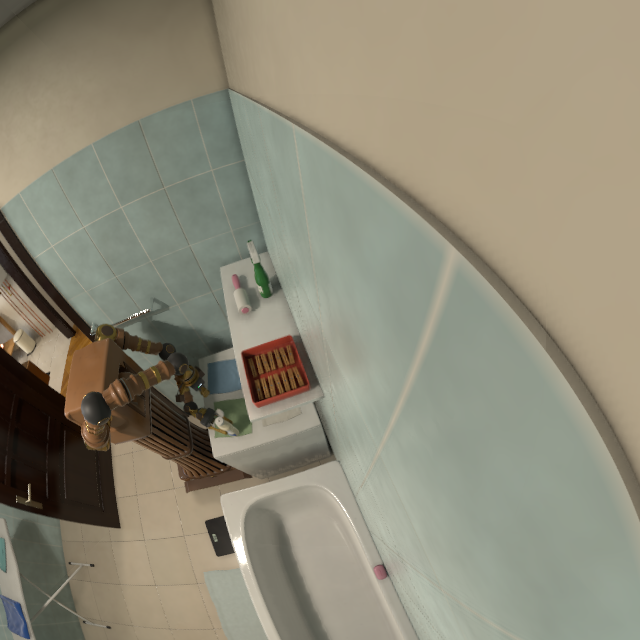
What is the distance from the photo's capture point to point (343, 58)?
10.1 cm

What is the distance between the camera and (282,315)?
1.06 metres

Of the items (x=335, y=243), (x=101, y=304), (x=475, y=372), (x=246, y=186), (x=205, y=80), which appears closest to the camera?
(x=475, y=372)

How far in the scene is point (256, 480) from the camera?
6.148 feet

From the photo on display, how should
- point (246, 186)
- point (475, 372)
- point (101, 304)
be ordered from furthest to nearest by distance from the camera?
point (101, 304), point (246, 186), point (475, 372)

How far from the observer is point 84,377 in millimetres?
845

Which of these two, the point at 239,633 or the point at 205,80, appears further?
the point at 239,633

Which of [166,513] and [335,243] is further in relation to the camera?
[166,513]

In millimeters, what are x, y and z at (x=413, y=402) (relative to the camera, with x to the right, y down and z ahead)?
(57, 50, 165)

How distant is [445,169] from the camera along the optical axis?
0.266 ft

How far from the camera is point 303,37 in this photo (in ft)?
0.41

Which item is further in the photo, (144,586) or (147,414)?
(144,586)

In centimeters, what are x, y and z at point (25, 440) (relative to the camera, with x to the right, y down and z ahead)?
(-195.9, 80.2, 106.7)

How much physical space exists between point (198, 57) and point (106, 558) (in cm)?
333.4

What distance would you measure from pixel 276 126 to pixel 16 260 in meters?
3.93

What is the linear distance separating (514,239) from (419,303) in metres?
0.06

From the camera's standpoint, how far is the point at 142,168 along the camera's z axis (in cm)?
82.9

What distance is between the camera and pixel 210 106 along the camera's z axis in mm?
765

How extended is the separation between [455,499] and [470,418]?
75 millimetres

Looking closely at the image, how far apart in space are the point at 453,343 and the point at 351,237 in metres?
0.10

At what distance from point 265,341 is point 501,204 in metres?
0.96

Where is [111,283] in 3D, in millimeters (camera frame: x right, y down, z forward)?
(-991, -173, 1114)

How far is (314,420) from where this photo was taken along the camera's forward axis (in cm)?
129.9
